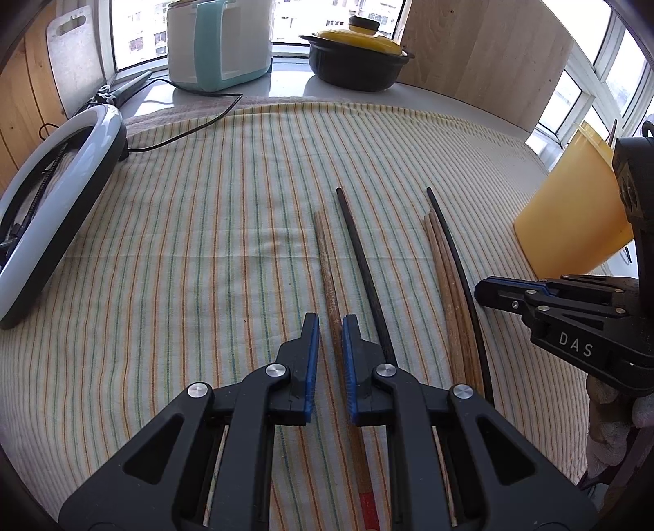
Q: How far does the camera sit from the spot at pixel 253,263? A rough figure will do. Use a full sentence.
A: The distance from the camera to the spot at pixel 253,263 is 6 inches.
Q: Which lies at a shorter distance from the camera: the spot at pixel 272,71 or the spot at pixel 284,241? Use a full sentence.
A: Between the spot at pixel 272,71 and the spot at pixel 284,241, the one that comes first in depth is the spot at pixel 284,241.
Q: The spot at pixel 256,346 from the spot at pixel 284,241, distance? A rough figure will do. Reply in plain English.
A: Straight-line distance, the spot at pixel 256,346 to the spot at pixel 284,241: 3 inches.
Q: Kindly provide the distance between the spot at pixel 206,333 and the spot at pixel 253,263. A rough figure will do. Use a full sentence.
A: The 3D distance between the spot at pixel 206,333 and the spot at pixel 253,263 comes to 2 inches.
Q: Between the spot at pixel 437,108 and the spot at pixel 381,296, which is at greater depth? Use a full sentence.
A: Out of the spot at pixel 437,108 and the spot at pixel 381,296, the one further from the camera is the spot at pixel 437,108.
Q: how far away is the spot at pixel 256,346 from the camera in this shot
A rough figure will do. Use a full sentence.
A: The camera sees the spot at pixel 256,346 at a depth of 5 inches.
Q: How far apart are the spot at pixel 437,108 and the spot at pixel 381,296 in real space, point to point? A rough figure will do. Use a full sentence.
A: The direct distance between the spot at pixel 437,108 and the spot at pixel 381,296 works out to 16 inches.
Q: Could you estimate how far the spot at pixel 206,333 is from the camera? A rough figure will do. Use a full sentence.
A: From the viewpoint of this photo, the spot at pixel 206,333 is 5 inches away.
